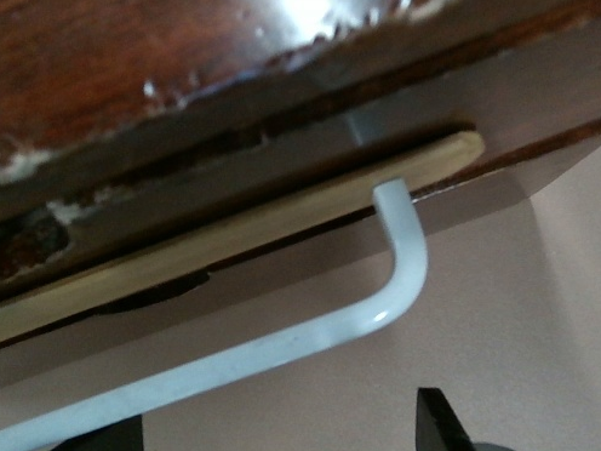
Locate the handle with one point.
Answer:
280,346
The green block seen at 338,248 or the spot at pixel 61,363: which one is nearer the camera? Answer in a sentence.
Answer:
I'd need a view that shows the green block, and this one doesn't.
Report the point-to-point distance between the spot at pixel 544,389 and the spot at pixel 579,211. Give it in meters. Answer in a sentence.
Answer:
They're about 0.099 metres apart.
